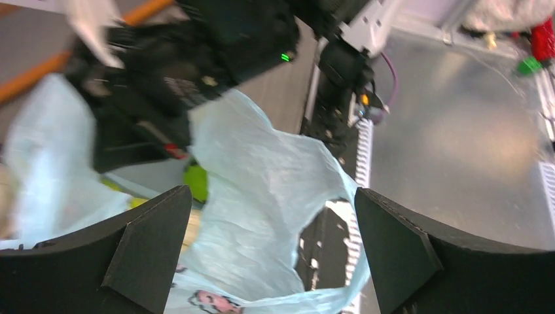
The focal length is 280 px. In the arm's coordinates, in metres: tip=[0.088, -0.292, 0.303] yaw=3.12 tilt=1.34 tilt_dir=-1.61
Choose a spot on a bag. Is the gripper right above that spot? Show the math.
Bag: at (276, 174)
Spot straight below the gripper: (256, 246)
Gap right in the image ≈ 0.017 m
Gap up in the image ≈ 0.067 m
Image right, in the arm's axes = (cos(yaw), sin(yaw)) = (cos(3.12), sin(3.12)) = (-1.000, 0.022)
Image up, in the arm's axes = (-sin(yaw), cos(yaw)) = (-0.022, -1.000)
Move = gap right * image right + gap up * image up = 0.017 * (-1.000, 0.022) + 0.067 * (-0.022, -1.000) = (-0.018, -0.067) m
Target = tip + move = (0.088, -0.292) + (-0.018, -0.067) = (0.070, -0.359) m
Length of the move = sqrt((-0.018)^2 + (-0.067)^2) = 0.069 m
Lined up (within 0.02 m)? 0.069 >= 0.02, so no
